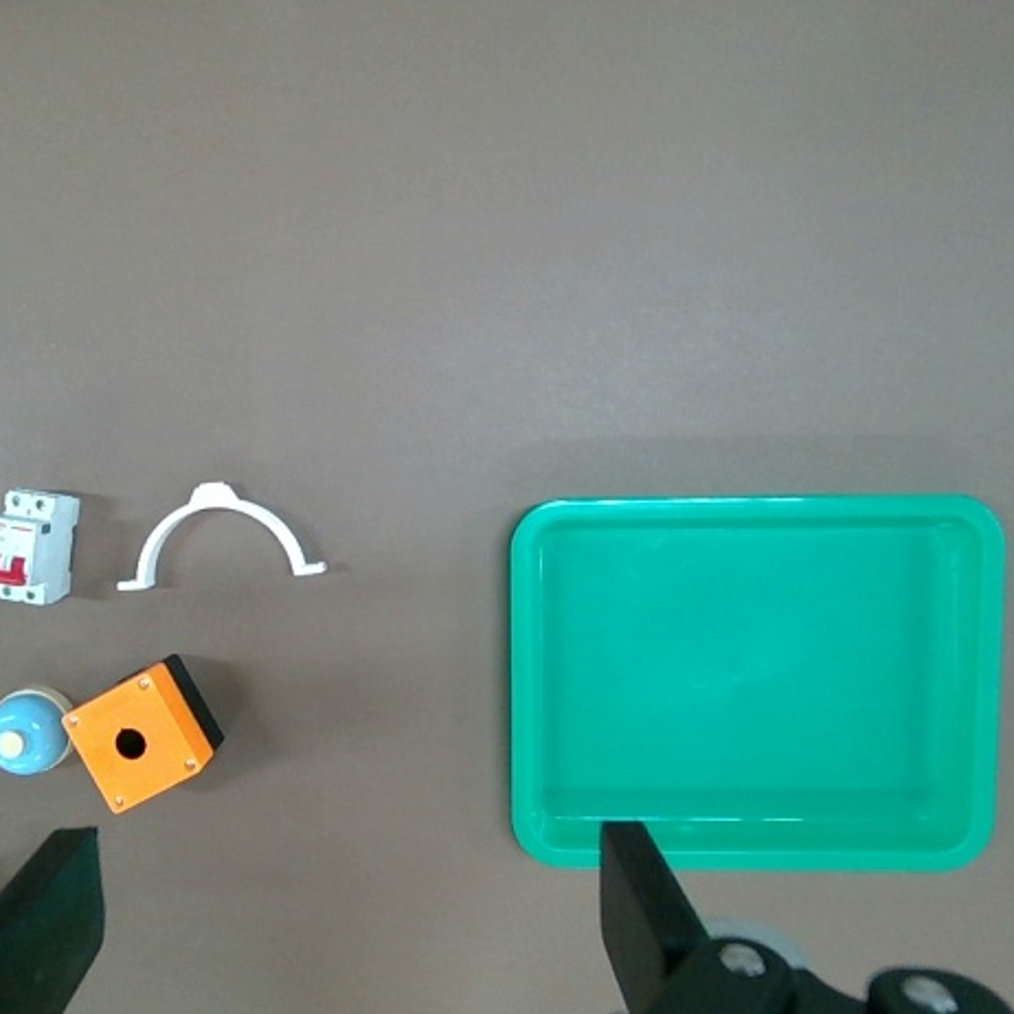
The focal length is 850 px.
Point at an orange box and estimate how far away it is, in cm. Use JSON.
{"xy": [145, 736], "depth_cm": 57.7}
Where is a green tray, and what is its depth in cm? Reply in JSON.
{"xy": [760, 679], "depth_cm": 61.4}
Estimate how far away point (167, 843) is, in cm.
65.3
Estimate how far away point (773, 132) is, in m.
0.581
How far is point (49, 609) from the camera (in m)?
0.643
